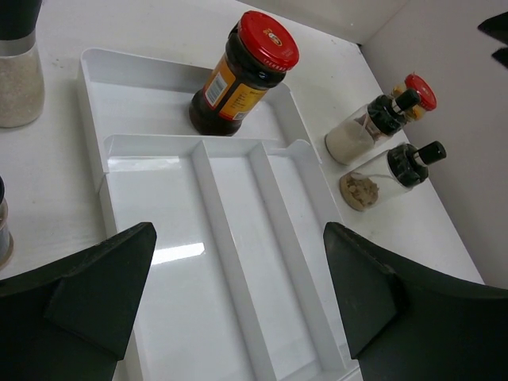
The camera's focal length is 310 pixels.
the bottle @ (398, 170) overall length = 6 inches
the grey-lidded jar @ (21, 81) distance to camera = 9 inches
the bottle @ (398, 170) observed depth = 16 inches
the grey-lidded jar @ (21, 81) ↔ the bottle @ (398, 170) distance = 16 inches
